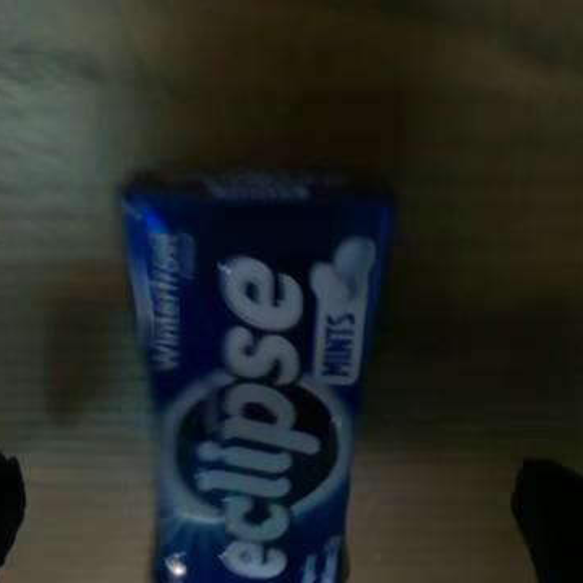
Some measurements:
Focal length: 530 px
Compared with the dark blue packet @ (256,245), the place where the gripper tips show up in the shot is lower.
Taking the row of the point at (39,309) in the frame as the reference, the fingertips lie below it.
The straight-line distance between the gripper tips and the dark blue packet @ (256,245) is 0.045 m.
